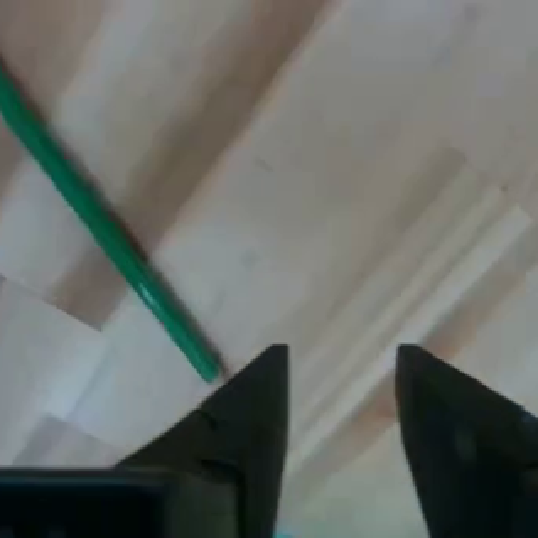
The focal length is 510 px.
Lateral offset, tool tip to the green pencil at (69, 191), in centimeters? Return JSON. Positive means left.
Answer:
{"left_cm": 7.7}
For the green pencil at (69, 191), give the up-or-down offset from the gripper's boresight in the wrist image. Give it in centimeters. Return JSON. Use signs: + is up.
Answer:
{"up_cm": 3.1}
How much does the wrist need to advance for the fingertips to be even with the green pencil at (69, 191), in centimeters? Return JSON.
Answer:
{"result_cm": 4.7}
